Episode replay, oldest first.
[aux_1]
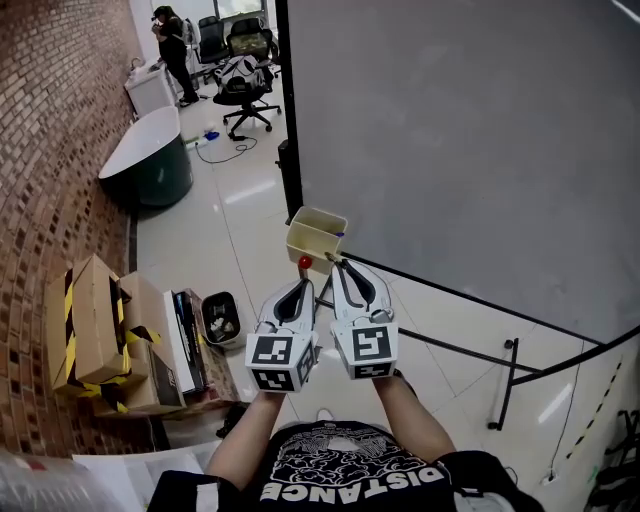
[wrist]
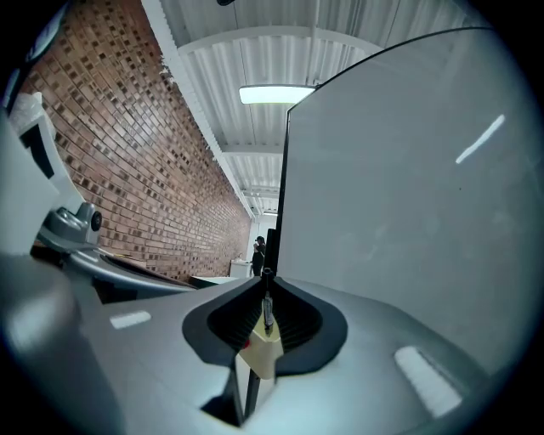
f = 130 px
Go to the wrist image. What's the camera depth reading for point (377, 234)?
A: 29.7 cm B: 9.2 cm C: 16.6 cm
C
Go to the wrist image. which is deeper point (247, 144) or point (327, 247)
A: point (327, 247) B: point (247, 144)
B
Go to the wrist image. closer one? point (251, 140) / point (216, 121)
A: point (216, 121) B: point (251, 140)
A
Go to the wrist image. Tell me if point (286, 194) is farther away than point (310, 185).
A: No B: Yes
B
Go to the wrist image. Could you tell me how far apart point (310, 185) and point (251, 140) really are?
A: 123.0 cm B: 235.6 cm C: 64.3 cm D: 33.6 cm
B
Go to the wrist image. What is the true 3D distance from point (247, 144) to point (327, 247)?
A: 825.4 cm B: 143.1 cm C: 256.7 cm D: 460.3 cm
C
